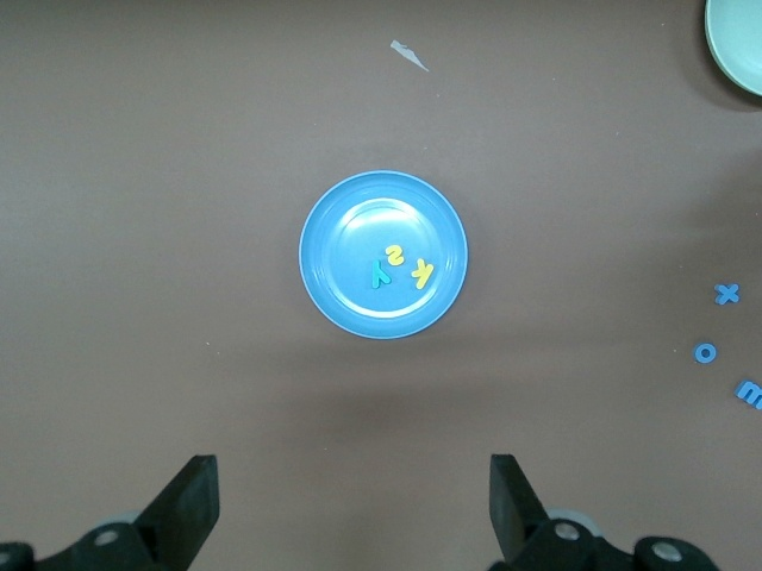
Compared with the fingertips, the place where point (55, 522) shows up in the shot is lower.
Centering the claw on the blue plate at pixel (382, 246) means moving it 1 cm to the right and 8 cm up.
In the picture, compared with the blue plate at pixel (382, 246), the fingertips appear lower.
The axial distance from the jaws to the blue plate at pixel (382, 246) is 40 cm.
